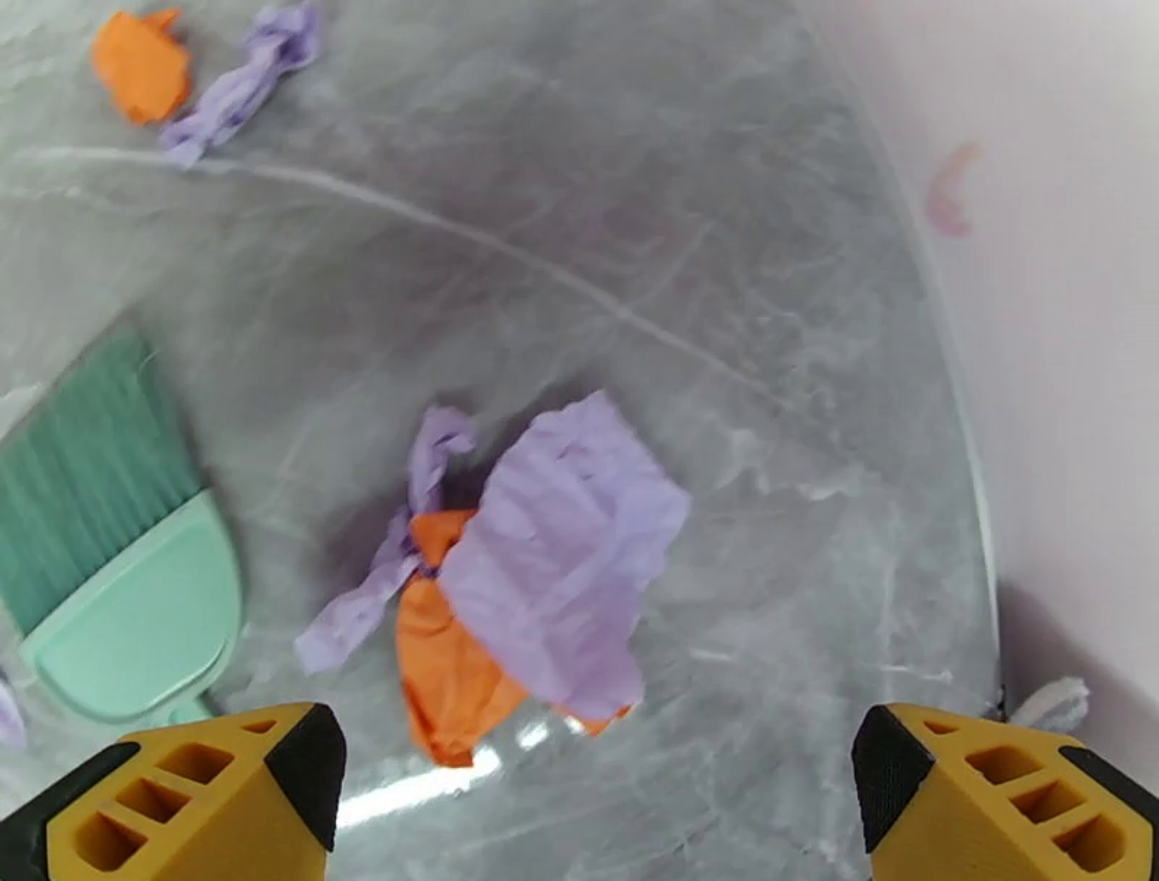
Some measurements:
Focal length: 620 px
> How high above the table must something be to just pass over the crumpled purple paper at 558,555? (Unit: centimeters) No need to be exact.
4 cm
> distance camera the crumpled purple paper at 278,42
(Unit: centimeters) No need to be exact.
15 cm
